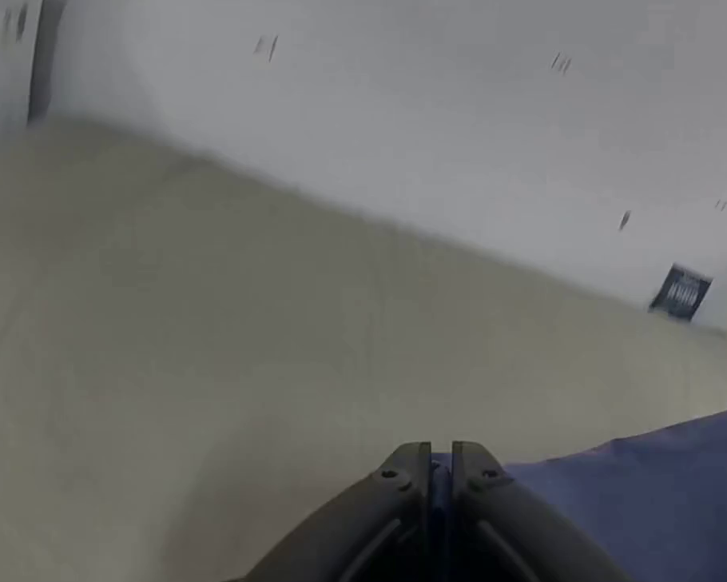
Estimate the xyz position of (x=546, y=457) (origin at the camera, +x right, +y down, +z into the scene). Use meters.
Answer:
(0.247, 0.240, 0.578)

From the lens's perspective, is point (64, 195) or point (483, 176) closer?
point (64, 195)

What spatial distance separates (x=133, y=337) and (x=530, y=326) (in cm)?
73.8

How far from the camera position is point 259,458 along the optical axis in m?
0.478

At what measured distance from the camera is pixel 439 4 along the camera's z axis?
83.1 cm

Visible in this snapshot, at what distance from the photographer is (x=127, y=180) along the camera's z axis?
0.963 m

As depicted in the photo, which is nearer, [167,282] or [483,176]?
[167,282]

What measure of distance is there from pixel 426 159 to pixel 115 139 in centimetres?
81.4

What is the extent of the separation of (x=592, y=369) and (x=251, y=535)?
69.8 centimetres

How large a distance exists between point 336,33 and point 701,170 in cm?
96.4

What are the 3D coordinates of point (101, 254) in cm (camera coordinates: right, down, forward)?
(-44.8, -5.1, 69.8)

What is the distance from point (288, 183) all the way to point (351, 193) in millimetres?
153

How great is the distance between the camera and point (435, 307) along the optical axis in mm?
886

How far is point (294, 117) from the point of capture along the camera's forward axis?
988 millimetres

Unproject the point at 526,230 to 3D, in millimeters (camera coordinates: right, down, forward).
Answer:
(392, -145, 1044)

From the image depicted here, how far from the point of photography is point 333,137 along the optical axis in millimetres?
998

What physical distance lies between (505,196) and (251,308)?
2.101 feet

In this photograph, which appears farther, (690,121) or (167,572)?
(690,121)

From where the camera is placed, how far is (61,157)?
95.5 cm

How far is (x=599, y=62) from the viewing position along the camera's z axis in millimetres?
834

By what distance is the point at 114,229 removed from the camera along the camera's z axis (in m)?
0.773

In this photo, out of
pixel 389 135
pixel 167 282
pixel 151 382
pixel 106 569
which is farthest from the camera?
pixel 389 135

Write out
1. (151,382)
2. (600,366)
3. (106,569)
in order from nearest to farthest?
(106,569)
(151,382)
(600,366)
